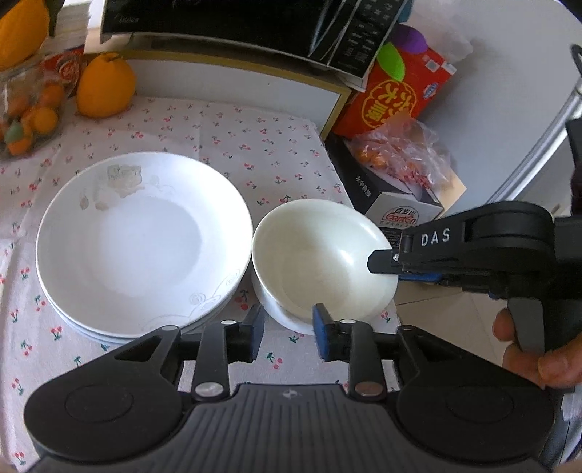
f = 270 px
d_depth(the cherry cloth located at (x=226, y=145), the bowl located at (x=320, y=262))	5 in
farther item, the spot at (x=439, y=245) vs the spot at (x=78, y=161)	The spot at (x=78, y=161)
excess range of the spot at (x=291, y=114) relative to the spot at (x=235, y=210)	11 in
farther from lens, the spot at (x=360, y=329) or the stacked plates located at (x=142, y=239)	The stacked plates located at (x=142, y=239)
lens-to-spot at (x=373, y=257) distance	8 in
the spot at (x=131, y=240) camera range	8 in
